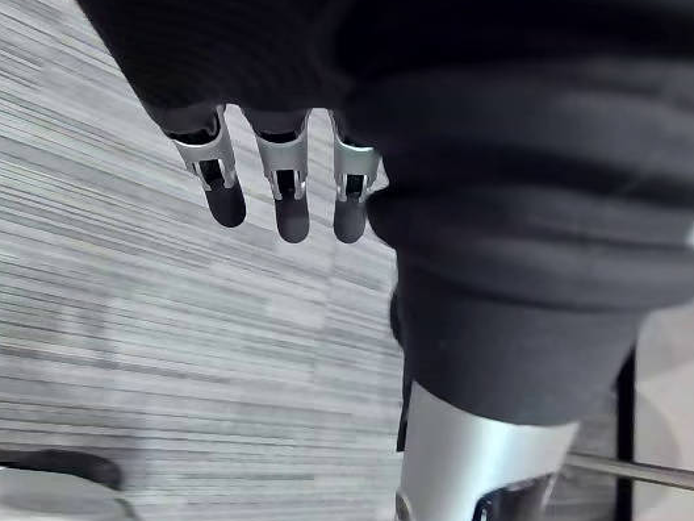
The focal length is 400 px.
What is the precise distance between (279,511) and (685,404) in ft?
3.875

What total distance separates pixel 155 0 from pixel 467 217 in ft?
0.191

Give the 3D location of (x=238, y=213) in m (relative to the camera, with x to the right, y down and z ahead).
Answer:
(-0.050, -0.021, 0.189)

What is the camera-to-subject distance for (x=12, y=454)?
425mm

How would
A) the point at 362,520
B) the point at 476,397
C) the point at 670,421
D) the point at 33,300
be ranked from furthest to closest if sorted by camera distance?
1. the point at 670,421
2. the point at 362,520
3. the point at 33,300
4. the point at 476,397

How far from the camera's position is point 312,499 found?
2.013 ft

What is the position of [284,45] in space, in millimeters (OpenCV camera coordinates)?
(-10, -35, 68)

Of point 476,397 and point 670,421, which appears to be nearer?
point 476,397

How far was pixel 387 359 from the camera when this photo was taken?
727mm

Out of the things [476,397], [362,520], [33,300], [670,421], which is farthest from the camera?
[670,421]

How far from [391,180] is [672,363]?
4.793 feet

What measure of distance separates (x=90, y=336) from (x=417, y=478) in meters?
0.513

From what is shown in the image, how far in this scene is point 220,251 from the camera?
0.583m

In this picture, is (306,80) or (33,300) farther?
(33,300)

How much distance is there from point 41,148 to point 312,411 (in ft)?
1.629

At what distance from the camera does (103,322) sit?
495 mm

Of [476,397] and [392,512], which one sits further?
[392,512]

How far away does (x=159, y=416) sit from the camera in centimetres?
51.1

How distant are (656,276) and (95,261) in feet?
1.855

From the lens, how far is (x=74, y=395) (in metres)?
0.467

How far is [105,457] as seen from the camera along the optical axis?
0.472 m

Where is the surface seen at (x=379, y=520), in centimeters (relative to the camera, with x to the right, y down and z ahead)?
(5.7, 46.3, 67.8)

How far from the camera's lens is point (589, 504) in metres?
1.061
